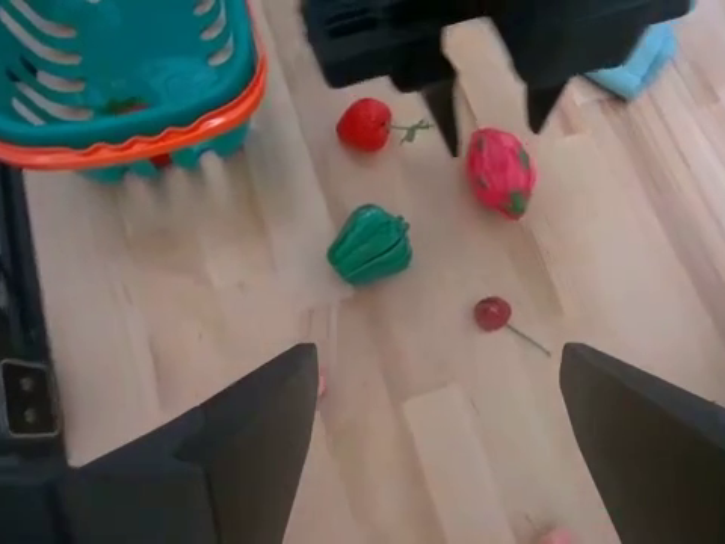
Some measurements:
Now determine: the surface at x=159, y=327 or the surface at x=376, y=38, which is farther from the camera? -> surface at x=159, y=327
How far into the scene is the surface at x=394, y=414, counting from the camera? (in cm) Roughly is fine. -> 32
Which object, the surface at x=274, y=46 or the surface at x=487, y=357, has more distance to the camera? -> surface at x=274, y=46
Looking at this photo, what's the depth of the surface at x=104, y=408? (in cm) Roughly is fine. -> 31
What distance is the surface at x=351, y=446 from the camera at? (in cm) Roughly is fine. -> 31
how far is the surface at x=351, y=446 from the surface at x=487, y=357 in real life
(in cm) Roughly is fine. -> 11
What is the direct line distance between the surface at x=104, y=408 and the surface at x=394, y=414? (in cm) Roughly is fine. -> 18
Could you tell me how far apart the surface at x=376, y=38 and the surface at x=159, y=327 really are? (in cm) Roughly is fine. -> 23
